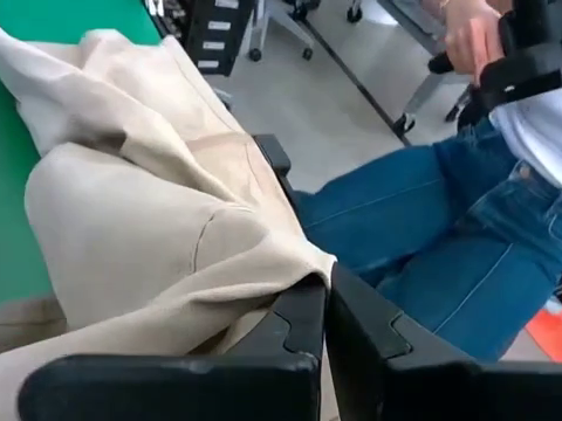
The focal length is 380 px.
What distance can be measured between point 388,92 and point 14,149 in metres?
2.54

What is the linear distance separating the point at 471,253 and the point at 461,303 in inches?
4.17

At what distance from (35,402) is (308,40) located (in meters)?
2.77

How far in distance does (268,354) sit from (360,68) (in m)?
2.81

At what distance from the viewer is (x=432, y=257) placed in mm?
763

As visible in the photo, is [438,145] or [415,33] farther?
[415,33]

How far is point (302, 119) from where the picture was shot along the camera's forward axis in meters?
2.07

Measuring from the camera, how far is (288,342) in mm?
62

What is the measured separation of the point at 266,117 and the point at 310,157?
312 millimetres

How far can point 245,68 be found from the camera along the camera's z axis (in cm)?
214.1

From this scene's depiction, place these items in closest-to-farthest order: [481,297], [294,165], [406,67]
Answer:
[481,297], [294,165], [406,67]

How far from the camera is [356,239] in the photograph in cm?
70.7

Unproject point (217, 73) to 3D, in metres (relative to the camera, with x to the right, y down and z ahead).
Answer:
(-0.138, -0.297, 0.818)

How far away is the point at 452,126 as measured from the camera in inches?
100.92

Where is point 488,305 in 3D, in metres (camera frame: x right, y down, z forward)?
(0.390, 0.179, 0.710)

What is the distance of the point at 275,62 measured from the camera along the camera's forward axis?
7.544 ft

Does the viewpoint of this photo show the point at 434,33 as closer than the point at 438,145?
No

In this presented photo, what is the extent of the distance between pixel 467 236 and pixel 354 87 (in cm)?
191.9

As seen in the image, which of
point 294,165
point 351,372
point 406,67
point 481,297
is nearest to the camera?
point 351,372

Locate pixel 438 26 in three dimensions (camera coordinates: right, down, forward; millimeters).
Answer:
(990, -1161, 2395)

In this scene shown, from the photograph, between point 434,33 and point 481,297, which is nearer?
point 481,297

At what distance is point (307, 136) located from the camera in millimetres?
2006

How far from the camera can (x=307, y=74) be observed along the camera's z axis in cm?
235.5
